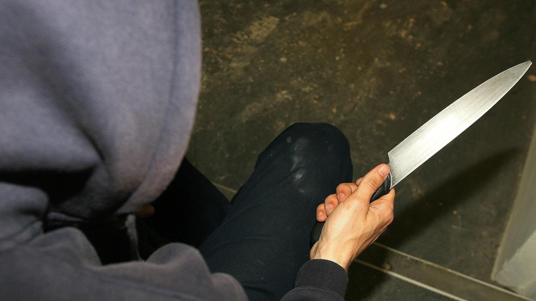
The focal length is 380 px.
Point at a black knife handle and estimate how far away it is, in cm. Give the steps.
Position in the image: (374, 197)
Opposite edges: (311, 237), (391, 179)
Size in pixels = √((391 − 311)² + (237 − 179)²) = 99 px
True size ≈ 11.8 cm
Distance = focal length × true size ÷ size in pixels = 380 × 11.8 ÷ 99 = 45.3 cm
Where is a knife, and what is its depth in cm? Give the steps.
Position in the image: (442, 129)
Opposite edges: (311, 237), (529, 60)
Size in pixels = √((529 − 311)² + (237 − 60)²) = 281 px
True size ≈ 32.5 cm
Distance = focal length × true size ÷ size in pixels = 380 × 32.5 ÷ 281 = 44.0 cm
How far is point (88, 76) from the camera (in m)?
0.220
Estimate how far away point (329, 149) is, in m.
0.508
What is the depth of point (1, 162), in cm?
21.4
